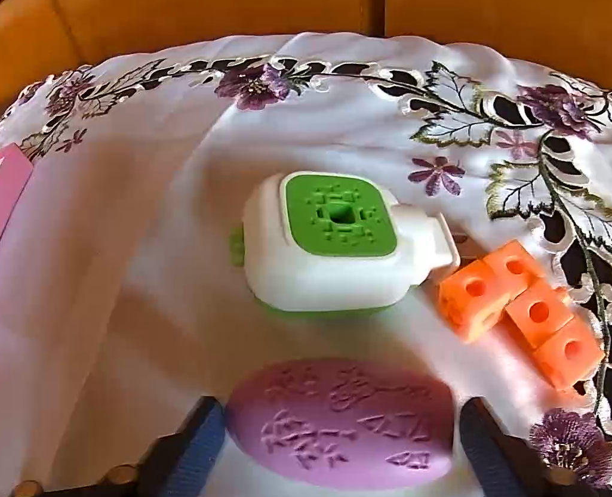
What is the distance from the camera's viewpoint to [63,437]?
0.396ft

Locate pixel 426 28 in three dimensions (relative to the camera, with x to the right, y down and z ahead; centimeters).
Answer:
(10.8, -21.8, 29.8)

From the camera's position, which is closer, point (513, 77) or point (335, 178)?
point (335, 178)

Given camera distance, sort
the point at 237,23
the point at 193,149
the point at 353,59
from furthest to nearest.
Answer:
the point at 237,23 → the point at 353,59 → the point at 193,149

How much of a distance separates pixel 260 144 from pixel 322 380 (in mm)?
141

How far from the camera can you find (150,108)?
244 mm

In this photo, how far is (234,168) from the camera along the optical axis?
7.56 inches

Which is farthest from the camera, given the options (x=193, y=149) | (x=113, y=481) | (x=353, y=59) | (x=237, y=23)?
(x=237, y=23)

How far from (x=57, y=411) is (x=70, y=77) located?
0.39m

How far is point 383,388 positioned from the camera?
0.10 metres

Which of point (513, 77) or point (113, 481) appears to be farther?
point (513, 77)

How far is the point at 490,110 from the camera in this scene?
7.87 inches

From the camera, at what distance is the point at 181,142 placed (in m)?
0.21

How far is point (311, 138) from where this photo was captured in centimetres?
19.8

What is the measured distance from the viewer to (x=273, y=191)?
12.0 centimetres

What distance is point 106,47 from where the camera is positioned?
375 mm

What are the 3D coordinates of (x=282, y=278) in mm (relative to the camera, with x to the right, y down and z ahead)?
(-7, 9, 108)

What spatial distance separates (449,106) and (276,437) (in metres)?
0.20

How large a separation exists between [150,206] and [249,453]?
137mm

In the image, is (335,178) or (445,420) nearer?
(445,420)

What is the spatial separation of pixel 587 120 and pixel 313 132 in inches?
7.65

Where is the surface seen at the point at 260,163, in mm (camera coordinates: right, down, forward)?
(-24, -46, 192)

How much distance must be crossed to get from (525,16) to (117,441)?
1.395ft
